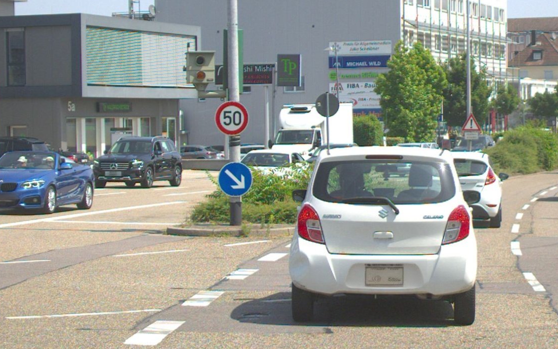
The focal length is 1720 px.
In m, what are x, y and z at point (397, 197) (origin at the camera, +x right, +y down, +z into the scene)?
(1.00, 0.19, 14.53)

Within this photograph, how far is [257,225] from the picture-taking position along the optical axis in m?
29.0

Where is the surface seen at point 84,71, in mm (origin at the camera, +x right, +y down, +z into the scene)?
(-8734, -4601, 77332)

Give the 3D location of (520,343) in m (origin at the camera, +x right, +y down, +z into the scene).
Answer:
(1.93, 1.34, 13.73)

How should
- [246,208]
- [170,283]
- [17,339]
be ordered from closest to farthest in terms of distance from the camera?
[17,339] → [170,283] → [246,208]

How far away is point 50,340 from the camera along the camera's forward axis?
44.3 ft

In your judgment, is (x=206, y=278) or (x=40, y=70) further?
(x=40, y=70)

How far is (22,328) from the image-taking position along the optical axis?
14.2 metres

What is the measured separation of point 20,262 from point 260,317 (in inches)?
275

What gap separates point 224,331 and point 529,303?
4.00 m

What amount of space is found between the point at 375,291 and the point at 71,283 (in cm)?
565

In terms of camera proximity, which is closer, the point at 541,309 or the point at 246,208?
the point at 541,309

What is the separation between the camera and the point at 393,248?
14.1 m

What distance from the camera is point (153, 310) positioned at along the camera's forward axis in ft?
52.3

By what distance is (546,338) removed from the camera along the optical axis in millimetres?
13917

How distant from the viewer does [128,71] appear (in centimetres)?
8014

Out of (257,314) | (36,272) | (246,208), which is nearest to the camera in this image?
(257,314)

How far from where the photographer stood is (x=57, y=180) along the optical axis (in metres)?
36.4

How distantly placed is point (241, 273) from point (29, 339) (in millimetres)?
7169

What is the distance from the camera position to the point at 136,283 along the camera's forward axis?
18.9 meters

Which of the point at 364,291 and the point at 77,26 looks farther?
the point at 77,26

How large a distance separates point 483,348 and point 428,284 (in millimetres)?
970

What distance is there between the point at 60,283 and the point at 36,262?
340cm
